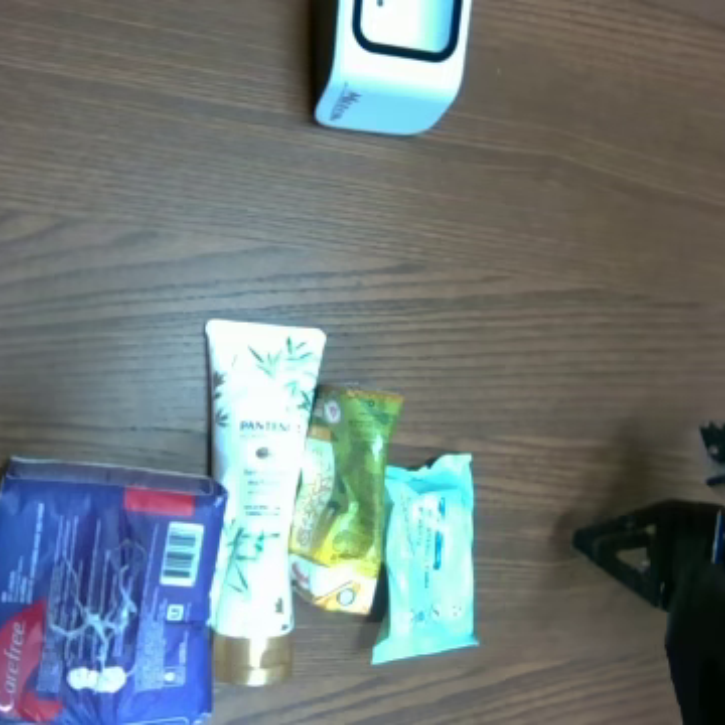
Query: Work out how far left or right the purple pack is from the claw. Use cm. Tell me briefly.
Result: My estimate is 11.1 cm left.
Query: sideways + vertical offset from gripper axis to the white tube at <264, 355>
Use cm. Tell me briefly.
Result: Move 3.2 cm left and 10.4 cm down.
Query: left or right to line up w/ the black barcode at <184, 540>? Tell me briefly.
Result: The black barcode at <184, 540>? left.
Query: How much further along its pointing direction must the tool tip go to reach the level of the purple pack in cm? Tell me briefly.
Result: 18.8 cm ahead.
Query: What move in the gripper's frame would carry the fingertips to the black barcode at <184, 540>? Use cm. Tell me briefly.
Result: Move 7.0 cm left, 16.6 cm down and 20.3 cm forward.
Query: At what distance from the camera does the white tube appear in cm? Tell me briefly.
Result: 41.2 cm from the camera.
